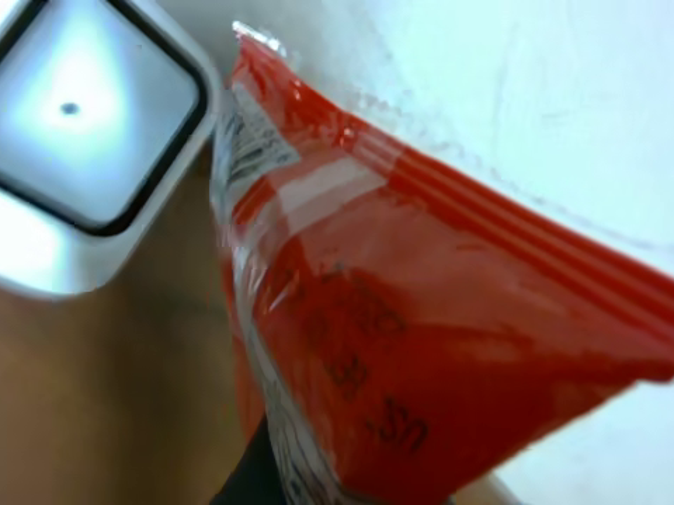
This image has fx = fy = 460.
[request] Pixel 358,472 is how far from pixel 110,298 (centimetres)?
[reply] 22.3 centimetres
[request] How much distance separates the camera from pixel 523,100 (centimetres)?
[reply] 18.2 centimetres
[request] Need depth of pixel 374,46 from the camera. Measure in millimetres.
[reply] 198 millimetres
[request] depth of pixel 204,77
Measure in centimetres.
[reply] 18.9 centimetres
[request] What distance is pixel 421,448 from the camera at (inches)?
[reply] 2.4 inches
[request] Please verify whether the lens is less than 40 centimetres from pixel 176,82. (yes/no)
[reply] yes
